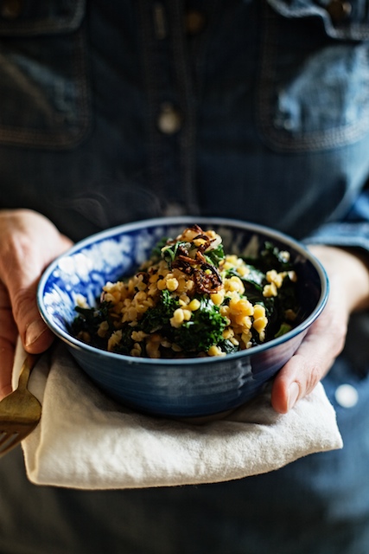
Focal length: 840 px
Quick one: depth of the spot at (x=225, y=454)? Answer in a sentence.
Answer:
The spot at (x=225, y=454) appears at a camera distance of 18.7 inches.
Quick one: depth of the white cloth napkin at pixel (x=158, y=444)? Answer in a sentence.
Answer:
The white cloth napkin at pixel (x=158, y=444) appears at a camera distance of 18.6 inches.
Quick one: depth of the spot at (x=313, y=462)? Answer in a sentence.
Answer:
The spot at (x=313, y=462) appears at a camera distance of 23.1 inches.
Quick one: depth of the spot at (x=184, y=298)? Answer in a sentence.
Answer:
The spot at (x=184, y=298) appears at a camera distance of 18.8 inches.
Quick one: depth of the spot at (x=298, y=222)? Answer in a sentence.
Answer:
The spot at (x=298, y=222) appears at a camera distance of 27.7 inches.
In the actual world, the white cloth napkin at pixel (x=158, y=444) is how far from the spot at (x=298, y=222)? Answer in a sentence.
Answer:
As the crow flies, the white cloth napkin at pixel (x=158, y=444) to the spot at (x=298, y=222) is 11.5 inches.
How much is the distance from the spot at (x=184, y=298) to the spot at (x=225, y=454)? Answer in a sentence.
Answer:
The Euclidean distance from the spot at (x=184, y=298) to the spot at (x=225, y=454) measures 3.6 inches.
